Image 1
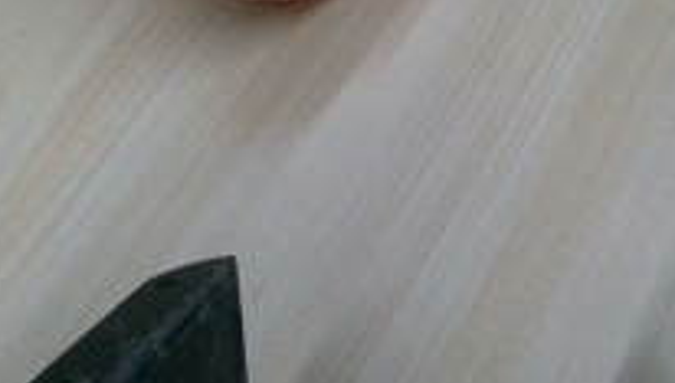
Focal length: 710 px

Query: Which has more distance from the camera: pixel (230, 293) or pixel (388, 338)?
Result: pixel (388, 338)
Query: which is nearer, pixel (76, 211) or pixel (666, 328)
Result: pixel (666, 328)
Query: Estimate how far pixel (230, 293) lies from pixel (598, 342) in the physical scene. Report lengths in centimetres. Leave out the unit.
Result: 6.4
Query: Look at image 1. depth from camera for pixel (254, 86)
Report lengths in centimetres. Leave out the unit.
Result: 14.6
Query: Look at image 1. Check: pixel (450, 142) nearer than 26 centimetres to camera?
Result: yes
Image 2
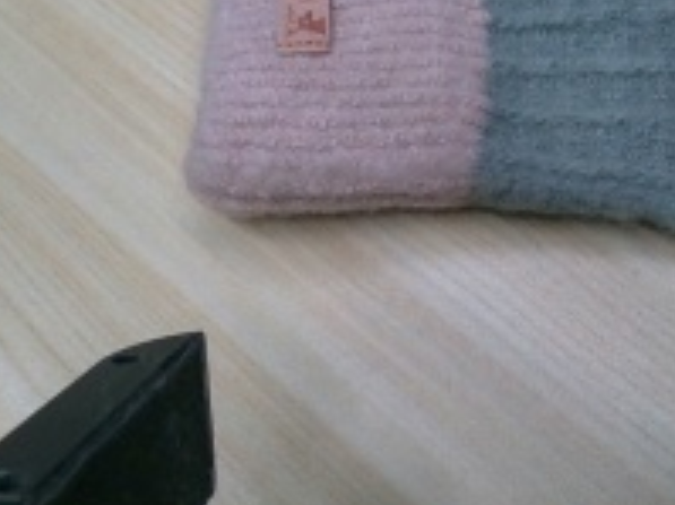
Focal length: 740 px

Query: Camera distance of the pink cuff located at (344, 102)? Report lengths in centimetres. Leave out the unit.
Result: 13.8
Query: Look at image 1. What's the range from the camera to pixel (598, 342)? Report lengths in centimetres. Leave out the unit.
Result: 11.6
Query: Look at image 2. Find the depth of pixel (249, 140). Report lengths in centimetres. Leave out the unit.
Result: 13.8
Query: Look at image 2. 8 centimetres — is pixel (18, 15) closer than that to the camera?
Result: no
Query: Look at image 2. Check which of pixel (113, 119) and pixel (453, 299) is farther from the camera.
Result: pixel (113, 119)
